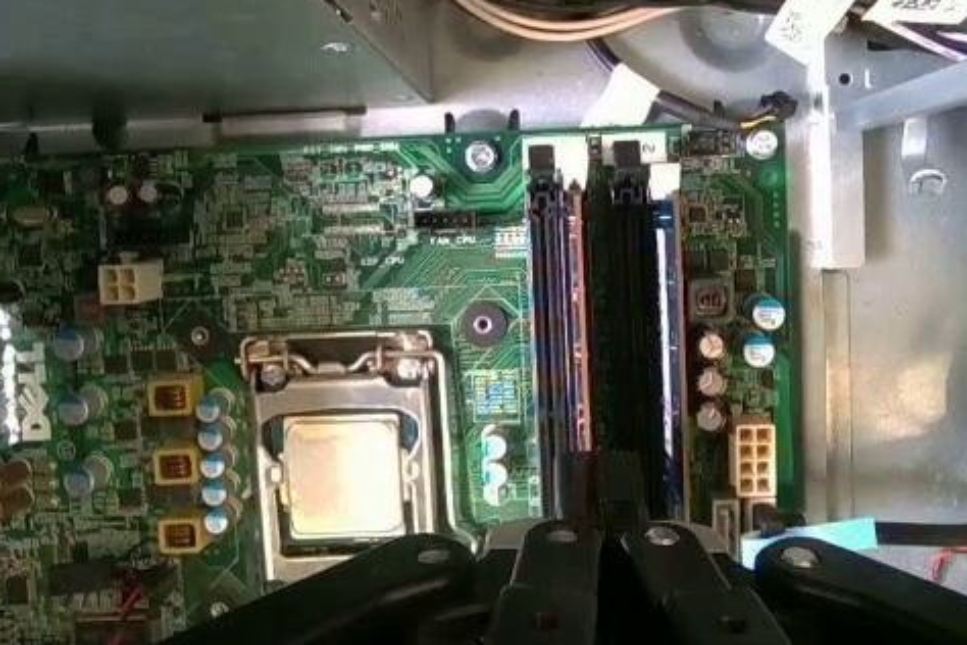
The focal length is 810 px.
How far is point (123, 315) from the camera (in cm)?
21.2
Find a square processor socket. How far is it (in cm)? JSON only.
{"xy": [339, 492], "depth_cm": 20.9}
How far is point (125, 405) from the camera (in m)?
0.213
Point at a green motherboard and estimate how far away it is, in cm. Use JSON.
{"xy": [186, 366], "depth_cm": 21.2}
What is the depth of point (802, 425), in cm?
22.2
